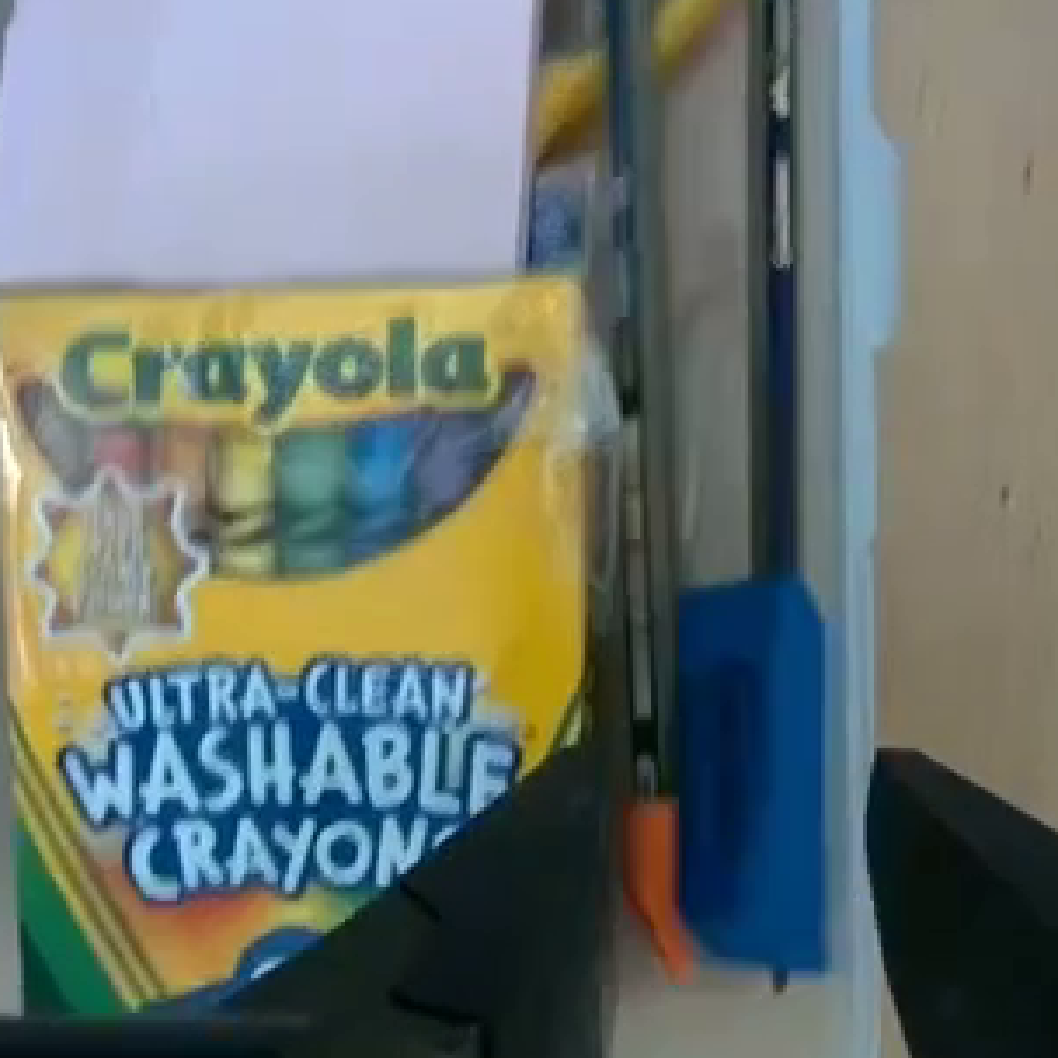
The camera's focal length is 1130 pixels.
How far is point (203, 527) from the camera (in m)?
0.13
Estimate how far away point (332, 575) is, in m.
0.13
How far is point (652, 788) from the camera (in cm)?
15.5
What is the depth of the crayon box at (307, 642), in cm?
13.5
